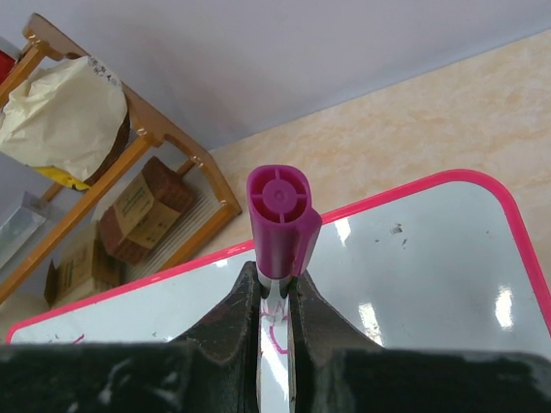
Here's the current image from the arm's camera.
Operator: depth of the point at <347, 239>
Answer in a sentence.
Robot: The camera sees the point at <347, 239> at a depth of 0.196 m.
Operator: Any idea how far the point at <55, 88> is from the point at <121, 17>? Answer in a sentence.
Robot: Going straight from the point at <55, 88> to the point at <121, 17> covers 0.148 m.
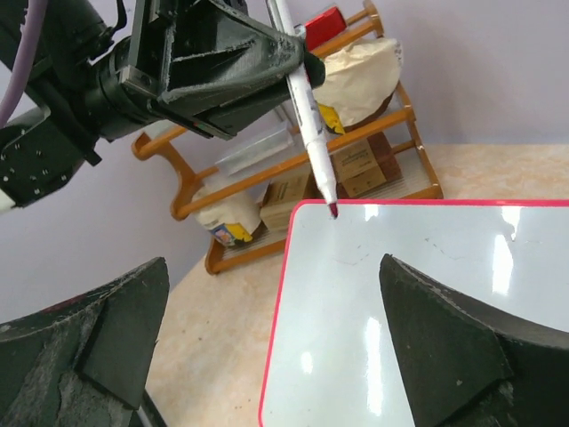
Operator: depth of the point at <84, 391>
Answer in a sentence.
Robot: The camera sees the point at <84, 391> at a depth of 0.085 m.
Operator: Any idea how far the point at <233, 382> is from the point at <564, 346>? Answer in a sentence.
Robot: Going straight from the point at <233, 382> to the point at <564, 346> covers 0.547 m.
